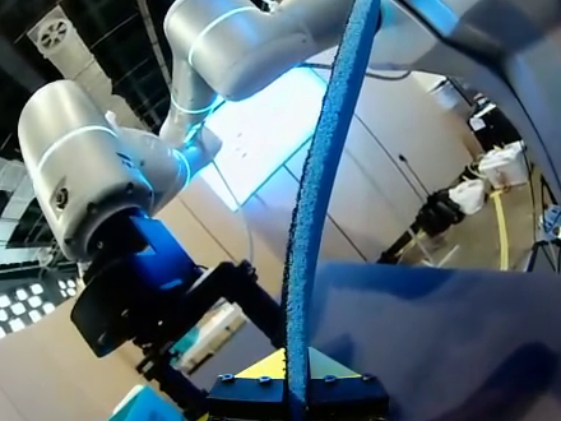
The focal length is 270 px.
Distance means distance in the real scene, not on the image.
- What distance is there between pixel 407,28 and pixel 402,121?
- 2.20 meters.
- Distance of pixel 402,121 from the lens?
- 2.26 meters.
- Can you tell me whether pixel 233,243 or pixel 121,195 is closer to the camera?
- Pixel 121,195.
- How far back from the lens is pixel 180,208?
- 2.20 meters.
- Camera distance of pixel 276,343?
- 0.17 meters.
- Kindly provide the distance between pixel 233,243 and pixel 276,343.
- 2.06 meters.
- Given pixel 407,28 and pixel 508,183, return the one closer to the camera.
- Pixel 407,28.
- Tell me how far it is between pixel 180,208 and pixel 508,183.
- 2.71 meters.
